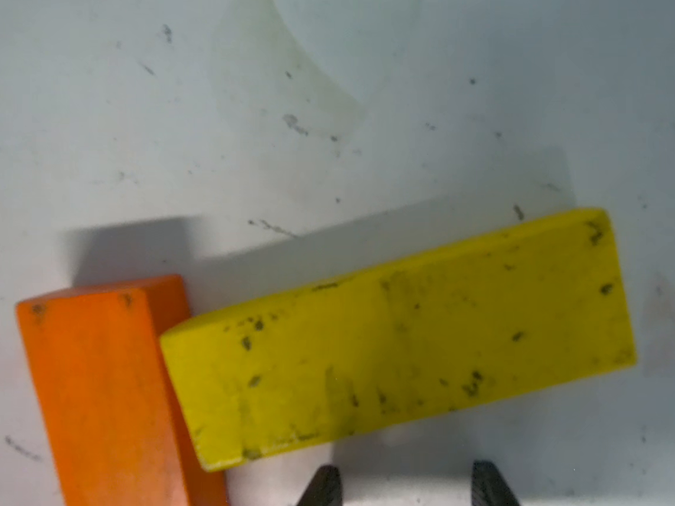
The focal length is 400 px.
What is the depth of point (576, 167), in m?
0.086
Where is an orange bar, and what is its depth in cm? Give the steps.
Position in the image: (113, 438)
Endpoints: (54, 463), (189, 435)
Apparent span = sqrt((189 - 54)^2 + (463 - 435)^2) = 138 px
Real span ≈ 3.0 cm
Depth = focal length * real span / apparent span = 400 * 3.0 / 138 = 8.7 cm
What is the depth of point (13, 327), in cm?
9.8
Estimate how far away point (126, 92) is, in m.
0.089
